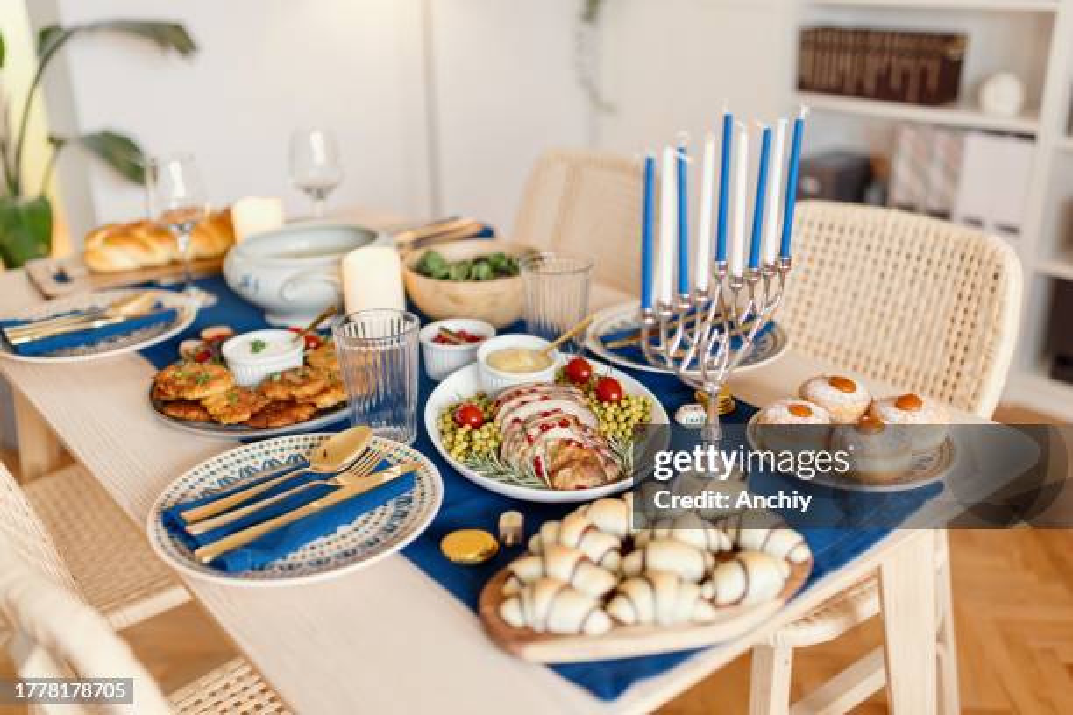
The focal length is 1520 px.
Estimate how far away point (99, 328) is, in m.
1.95
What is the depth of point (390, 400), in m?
1.60
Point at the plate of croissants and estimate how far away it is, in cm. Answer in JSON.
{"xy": [640, 582], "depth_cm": 126.3}
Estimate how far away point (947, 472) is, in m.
1.49
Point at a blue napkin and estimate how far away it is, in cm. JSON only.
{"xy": [288, 531], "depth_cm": 140.2}
